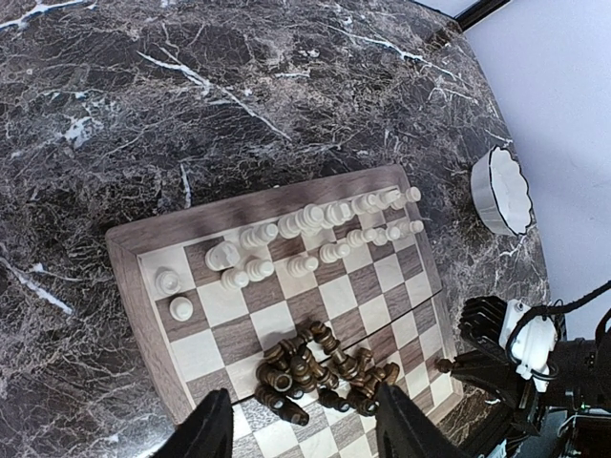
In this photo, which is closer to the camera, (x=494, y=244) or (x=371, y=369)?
(x=371, y=369)

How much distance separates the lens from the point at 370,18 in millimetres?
410

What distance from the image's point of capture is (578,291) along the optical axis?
0.53 meters

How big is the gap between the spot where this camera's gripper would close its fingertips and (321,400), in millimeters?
169

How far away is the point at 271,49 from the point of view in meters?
0.32

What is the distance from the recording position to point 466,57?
1.757 ft

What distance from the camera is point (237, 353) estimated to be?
22.0cm

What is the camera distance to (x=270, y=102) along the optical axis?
302 millimetres

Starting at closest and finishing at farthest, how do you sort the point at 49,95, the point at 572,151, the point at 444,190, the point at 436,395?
the point at 49,95 < the point at 436,395 < the point at 444,190 < the point at 572,151

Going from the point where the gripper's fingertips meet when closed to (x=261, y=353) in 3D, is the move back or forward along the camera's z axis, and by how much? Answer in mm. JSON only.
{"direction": "forward", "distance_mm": 136}

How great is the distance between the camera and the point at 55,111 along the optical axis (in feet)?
0.68

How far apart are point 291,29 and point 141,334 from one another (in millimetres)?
349

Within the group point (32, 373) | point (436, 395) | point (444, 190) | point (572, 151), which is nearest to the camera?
point (32, 373)

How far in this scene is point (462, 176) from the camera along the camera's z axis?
1.401 feet

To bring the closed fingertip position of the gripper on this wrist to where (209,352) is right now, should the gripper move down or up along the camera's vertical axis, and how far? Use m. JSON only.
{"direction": "down", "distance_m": 0.031}

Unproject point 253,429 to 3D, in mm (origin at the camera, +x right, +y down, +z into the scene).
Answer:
(-33, 149, 213)

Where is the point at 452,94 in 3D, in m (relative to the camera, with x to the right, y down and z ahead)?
(0.254, -0.222, 0.466)

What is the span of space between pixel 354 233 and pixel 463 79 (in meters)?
0.44

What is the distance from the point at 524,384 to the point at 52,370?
0.37 meters

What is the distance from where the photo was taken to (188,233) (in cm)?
22.2

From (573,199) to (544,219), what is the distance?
8.5cm

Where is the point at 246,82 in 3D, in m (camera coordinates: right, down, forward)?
(-0.049, -0.143, 0.294)

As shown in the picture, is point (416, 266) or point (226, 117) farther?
point (416, 266)

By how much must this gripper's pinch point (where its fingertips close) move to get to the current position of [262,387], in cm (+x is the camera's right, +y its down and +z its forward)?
(-2.8, 5.9, 12.4)

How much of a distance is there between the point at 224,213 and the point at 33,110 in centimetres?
19.1

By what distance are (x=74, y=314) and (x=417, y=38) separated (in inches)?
23.18

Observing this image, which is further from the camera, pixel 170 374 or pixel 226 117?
pixel 226 117
